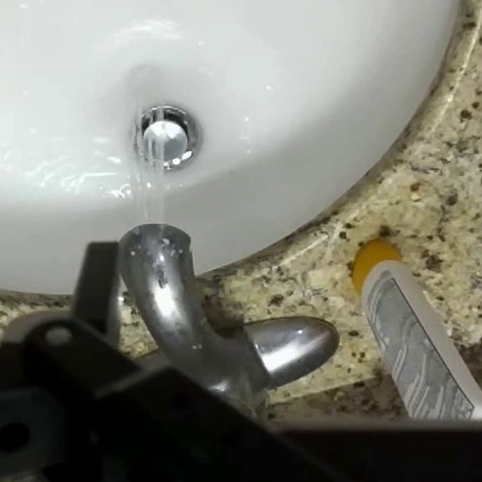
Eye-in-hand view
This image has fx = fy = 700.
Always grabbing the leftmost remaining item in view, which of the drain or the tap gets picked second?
The tap

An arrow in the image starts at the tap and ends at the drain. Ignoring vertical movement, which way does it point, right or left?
Left

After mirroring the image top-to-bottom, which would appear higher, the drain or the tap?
The tap

